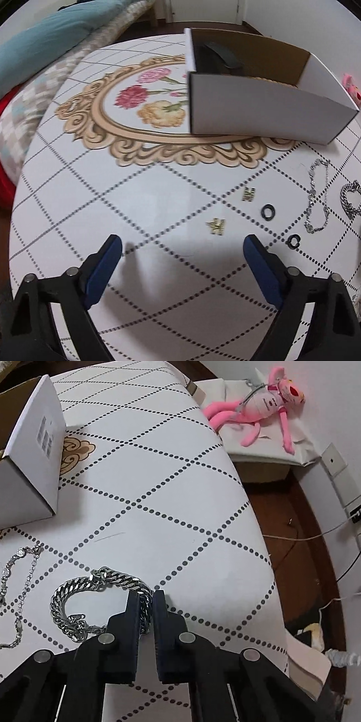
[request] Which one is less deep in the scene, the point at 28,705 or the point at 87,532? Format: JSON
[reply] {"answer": "point at 28,705"}
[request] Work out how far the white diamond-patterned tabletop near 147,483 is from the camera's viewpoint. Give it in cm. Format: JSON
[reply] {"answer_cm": 15.6}
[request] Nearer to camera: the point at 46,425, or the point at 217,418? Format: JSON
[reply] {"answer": "point at 46,425"}
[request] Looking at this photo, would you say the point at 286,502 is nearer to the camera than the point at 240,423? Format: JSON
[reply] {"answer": false}
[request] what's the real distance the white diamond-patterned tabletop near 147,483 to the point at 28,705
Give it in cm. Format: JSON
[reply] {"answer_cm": 15.6}
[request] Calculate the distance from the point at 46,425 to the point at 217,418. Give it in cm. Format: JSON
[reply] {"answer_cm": 53.5}
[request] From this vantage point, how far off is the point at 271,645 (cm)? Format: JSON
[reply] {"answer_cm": 12.2}
